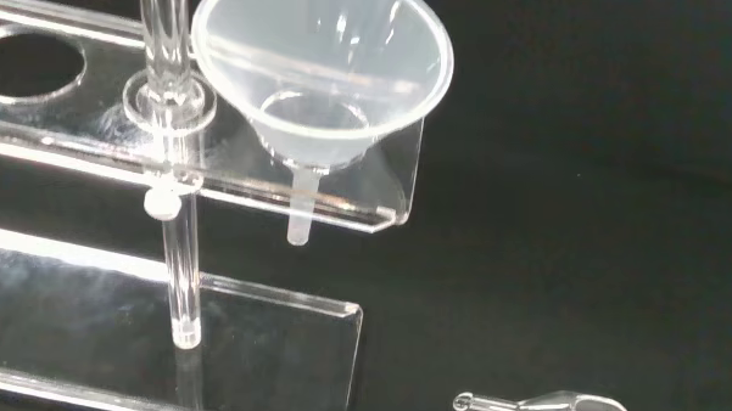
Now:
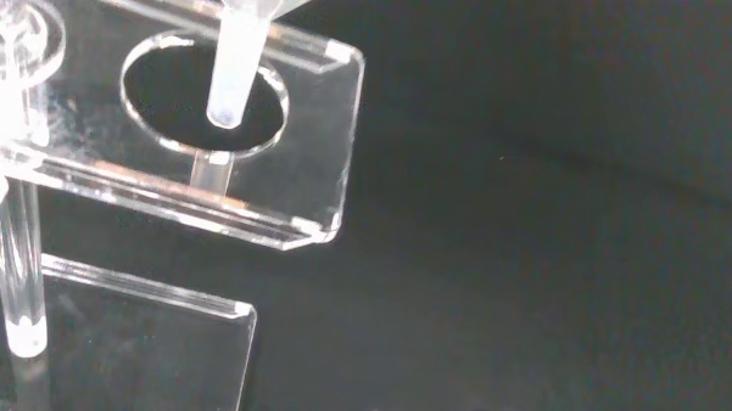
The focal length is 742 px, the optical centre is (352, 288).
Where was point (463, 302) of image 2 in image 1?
[545, 300]
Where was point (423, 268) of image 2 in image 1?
[507, 272]
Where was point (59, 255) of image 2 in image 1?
[209, 272]
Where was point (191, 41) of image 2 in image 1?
[301, 93]
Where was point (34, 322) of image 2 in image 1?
[192, 319]
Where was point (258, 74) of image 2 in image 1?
[350, 112]
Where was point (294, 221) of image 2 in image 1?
[377, 209]
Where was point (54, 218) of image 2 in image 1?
[202, 244]
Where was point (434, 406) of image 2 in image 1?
[520, 388]
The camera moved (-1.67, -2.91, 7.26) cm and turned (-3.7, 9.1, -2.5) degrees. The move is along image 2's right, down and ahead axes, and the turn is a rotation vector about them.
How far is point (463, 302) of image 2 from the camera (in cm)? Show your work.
Same point in image 1: (545, 300)
Lens distortion: small
Corrected for the turn = (545, 300) rotated by (3.7, -9.1, 2.5) degrees = (424, 258)
Disparity in y = 258 - 302 = -44 px
Pixels from centre = 258 - 288 = -30 px
Depth = (focal length × move down - pixels from centre × move ahead) / disparity = (742 × (-2.91) - (-30) × 7.26) / (-44) = (-2159.22 - (-217.8)) / (-44) = -1941.42 / (-44) = 44.1 cm
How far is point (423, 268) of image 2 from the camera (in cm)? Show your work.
Same point in image 1: (507, 272)
Lens distortion: small
Corrected for the turn = (507, 272) rotated by (3.7, -9.1, 2.5) degrees = (389, 229)
Disparity in y = 229 - 268 = -39 px
Pixels from centre = 229 - 288 = -59 px
Depth = (focal length × move down - pixels from centre × move ahead) / disparity = (742 × (-2.91) - (-59) × 7.26) / (-39) = (-2159.22 - (-428.34)) / (-39) = -1730.88 / (-39) = 44.4 cm
